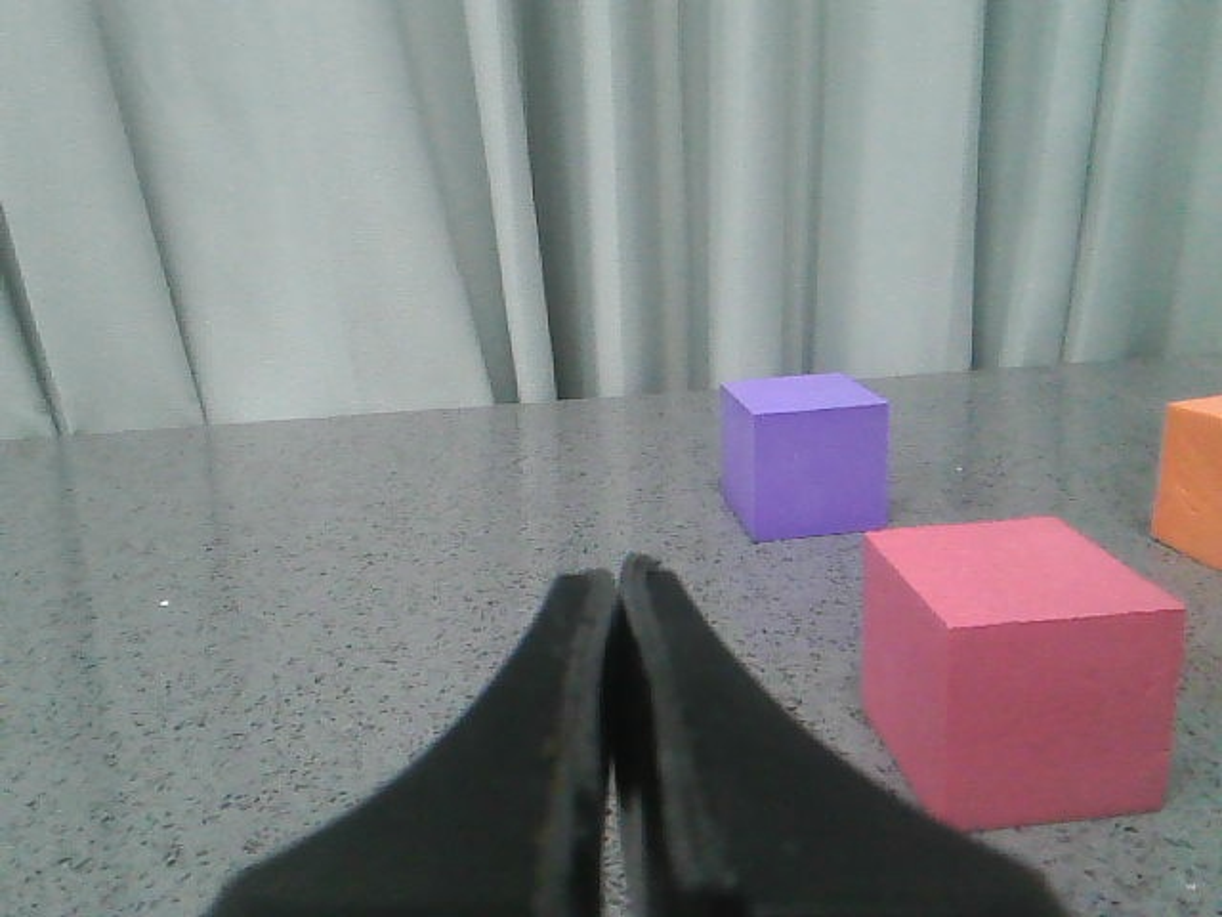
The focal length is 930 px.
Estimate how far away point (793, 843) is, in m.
0.063
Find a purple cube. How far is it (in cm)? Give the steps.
Position in the image: (806, 453)
Endpoints: (723, 462), (888, 452)
Apparent span = √((888 - 723)² + (462 - 452)²) = 165 px
Actual span ≈ 7.9 cm
Distance = focal length · actual span / apparent span = 930 · 7.9 / 165 = 44.5 cm
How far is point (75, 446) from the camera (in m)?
0.625
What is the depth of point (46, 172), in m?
0.590
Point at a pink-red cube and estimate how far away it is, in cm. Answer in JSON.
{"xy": [1020, 661], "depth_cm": 22.8}
